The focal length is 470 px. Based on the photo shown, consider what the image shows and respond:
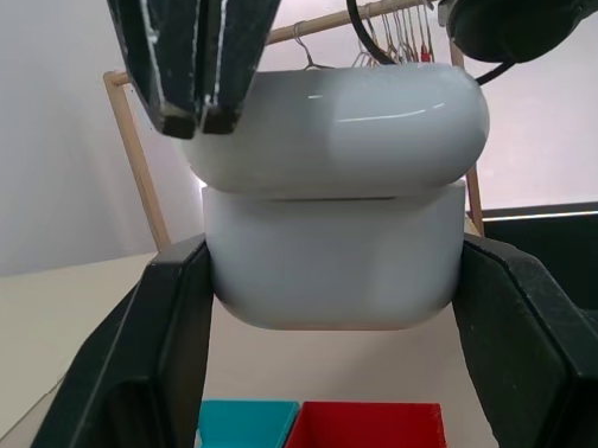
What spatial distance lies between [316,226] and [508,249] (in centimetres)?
3.4

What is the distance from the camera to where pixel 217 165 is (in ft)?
0.24

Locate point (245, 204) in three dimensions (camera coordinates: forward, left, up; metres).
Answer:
(0.083, 0.010, 0.003)

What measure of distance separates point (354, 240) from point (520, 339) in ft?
0.10

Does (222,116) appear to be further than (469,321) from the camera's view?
No

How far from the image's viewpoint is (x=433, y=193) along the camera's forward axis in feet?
0.27

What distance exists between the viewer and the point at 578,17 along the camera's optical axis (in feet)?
0.84

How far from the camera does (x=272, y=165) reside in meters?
0.07

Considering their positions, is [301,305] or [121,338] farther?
[301,305]

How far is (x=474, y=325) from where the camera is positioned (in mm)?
84

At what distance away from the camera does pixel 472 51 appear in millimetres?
276

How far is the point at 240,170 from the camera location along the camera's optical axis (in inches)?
2.91

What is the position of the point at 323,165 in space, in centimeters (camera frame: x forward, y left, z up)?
(7.2, -0.4, 0.9)

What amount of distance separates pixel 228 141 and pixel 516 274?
49 millimetres

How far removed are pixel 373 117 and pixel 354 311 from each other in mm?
37

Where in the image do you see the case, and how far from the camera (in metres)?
(335, 216), 0.082 metres

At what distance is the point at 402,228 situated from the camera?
82mm
